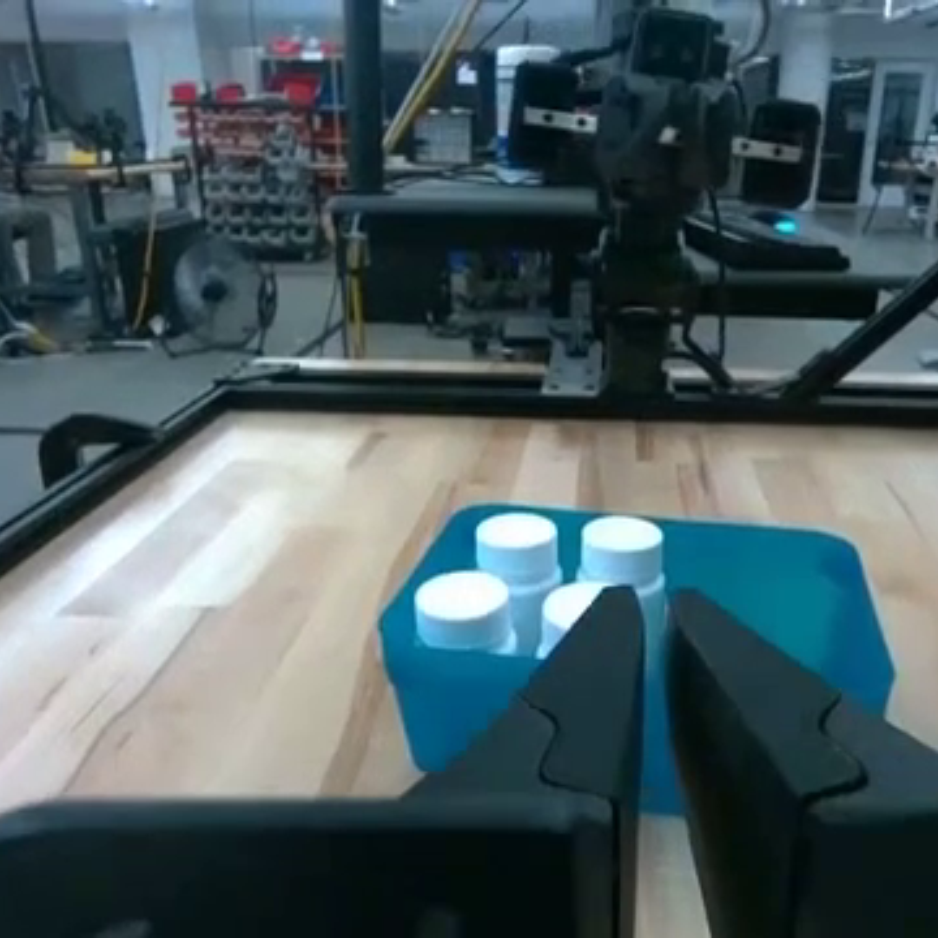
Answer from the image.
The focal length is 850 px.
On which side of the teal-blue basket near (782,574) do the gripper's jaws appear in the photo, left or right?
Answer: Left.
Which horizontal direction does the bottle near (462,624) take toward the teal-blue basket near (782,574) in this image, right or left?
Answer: Right.
